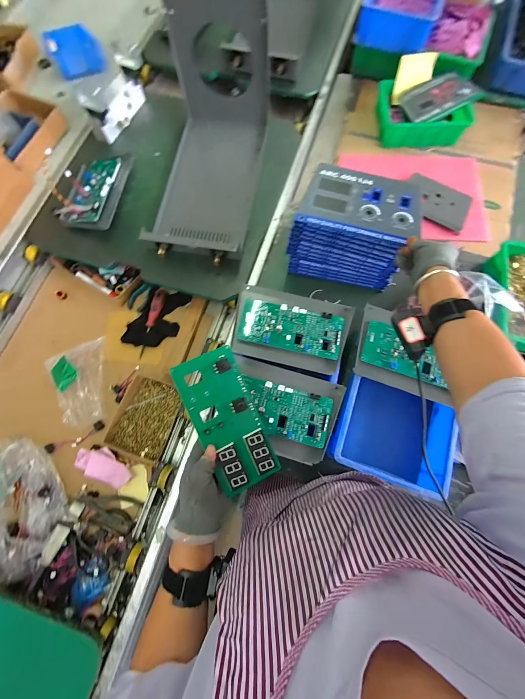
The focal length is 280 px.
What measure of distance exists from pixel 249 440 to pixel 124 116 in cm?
95.6

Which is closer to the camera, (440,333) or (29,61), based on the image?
(440,333)

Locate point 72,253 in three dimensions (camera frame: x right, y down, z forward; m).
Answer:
(-0.500, -0.253, 0.733)

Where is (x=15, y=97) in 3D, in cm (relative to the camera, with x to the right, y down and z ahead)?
(-67.4, -68.8, 75.9)

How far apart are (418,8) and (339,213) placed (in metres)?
0.880

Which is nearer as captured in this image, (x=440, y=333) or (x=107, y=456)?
(x=440, y=333)

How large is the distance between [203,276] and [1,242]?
0.529 meters

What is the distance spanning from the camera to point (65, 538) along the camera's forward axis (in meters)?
0.574

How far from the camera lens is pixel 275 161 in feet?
2.512

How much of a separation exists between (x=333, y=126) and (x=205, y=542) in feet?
3.636

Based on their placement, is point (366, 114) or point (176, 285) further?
point (366, 114)

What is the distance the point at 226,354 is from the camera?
39.7 cm

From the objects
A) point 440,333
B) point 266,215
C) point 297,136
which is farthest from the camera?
point 297,136

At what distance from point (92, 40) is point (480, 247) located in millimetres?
1313

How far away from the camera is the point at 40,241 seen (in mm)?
727

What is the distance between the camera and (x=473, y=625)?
6.65 inches

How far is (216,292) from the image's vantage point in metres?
0.690

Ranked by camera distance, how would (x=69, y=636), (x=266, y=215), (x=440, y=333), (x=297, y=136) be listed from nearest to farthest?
(x=440, y=333) < (x=69, y=636) < (x=266, y=215) < (x=297, y=136)

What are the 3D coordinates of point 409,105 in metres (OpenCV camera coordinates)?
(0.422, -0.702, 0.799)

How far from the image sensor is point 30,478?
59.2 centimetres

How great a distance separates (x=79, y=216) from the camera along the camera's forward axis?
0.695 metres

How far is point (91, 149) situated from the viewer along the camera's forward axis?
2.629 feet

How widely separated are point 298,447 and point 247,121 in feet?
3.028
